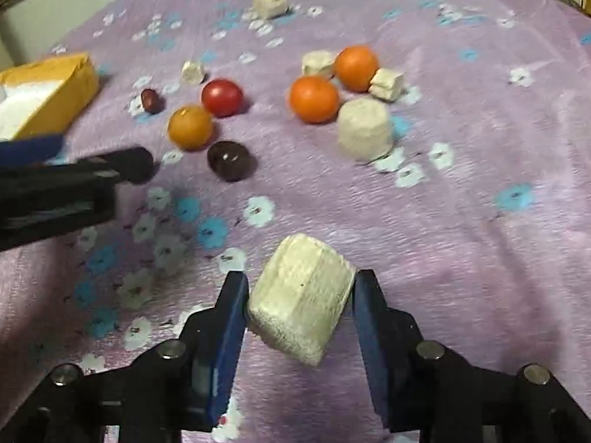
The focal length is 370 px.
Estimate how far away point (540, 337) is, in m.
0.12
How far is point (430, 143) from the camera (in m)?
0.22
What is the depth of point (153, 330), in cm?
15.6
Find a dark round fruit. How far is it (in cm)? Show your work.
Position in the image: (231, 161)
Edge pixels: (216, 174), (244, 146)
Size in pixels = √((244 − 216)² + (174 − 146)²) = 40 px
Actual size ≈ 2.4 cm
Depth = focal length × actual size ÷ size in pixels = 370 × 2.4 ÷ 40 = 22.2 cm
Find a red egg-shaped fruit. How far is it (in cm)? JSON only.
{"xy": [221, 95], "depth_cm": 25.3}
